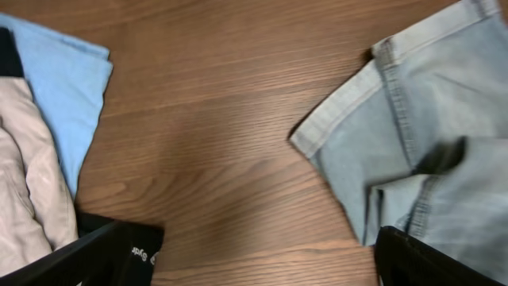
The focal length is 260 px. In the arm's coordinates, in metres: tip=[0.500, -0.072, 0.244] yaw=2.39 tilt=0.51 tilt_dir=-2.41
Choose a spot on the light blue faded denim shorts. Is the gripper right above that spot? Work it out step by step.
Light blue faded denim shorts: pixel (402, 143)
Where the gripper would land: (244, 178)
Offset right in the image: about 0.214 m
Offset up in the image: about 0.049 m
Image right, in the arm's axes = (cos(yaw), sin(yaw)) = (cos(2.39), sin(2.39)) = (-0.731, 0.683)
Image up, in the arm's axes = (-sin(yaw), cos(yaw)) = (-0.683, -0.731)
Move = offset right * image right + offset up * image up = 0.214 * (-0.731, 0.683) + 0.049 * (-0.683, -0.731) = (-0.190, 0.110) m
Target = tip + move = (0.500, -0.072) + (-0.190, 0.110) = (0.310, 0.038) m
Distance to move = sqrt((-0.190)^2 + 0.110^2) = 0.220 m
Lined up (within 0.02 m)? 0.220 >= 0.02, so no
